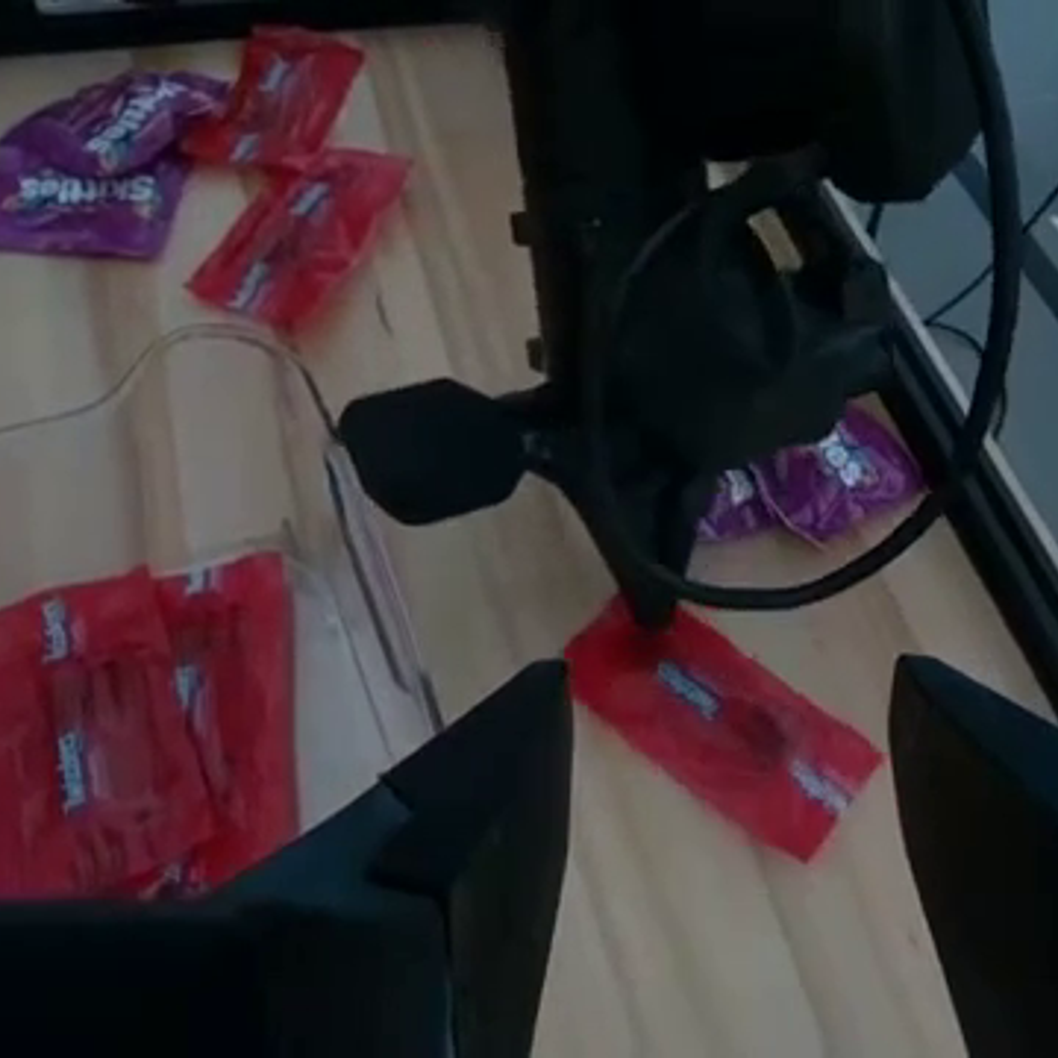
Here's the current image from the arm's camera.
Turning the image 90 degrees counterclockwise, in which half would the purple candy packet at pixel (104, 130) land, top or bottom?
Bottom.
If you packed items into a bag while scanning the picture left to right, would the red packet at pixel (700, 706) go in after the purple candy packet at pixel (104, 130)?
Yes.
If objects in the photo were listed from top to bottom, which of the purple candy packet at pixel (104, 130) or the red packet at pixel (700, 706) would come later?
The red packet.
